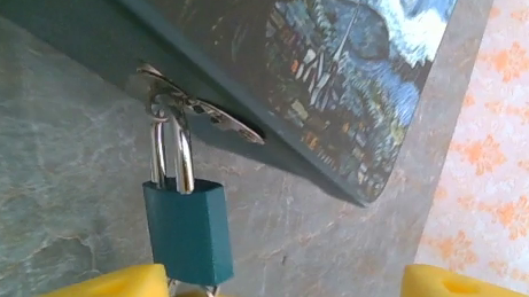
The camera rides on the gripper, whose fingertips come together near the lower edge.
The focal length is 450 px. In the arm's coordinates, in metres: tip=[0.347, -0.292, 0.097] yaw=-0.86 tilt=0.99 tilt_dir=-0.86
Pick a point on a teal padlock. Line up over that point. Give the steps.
Teal padlock: at (188, 227)
Going straight down, the gripper lands at: (186, 237)
Offset right in the picture: about 0.002 m
Offset up in the picture: about 0.002 m
Picture right, in the arm's axes = (cos(yaw), sin(yaw)) = (cos(-0.86), sin(-0.86)) = (0.652, -0.758)
Picture up, in the arm's axes = (-sin(yaw), cos(yaw)) = (0.758, 0.652)
Move = offset right * picture right + offset up * picture up = 0.002 * (0.652, -0.758) + 0.002 * (0.758, 0.652) = (0.003, 0.000) m
Goal = tip + move = (0.347, -0.292) + (0.003, 0.000) = (0.350, -0.292) m
Length of the move = sqrt(0.003^2 + 0.000^2) = 0.003 m
Lined up before the move (within 0.02 m)? 0.003 < 0.02, so yes
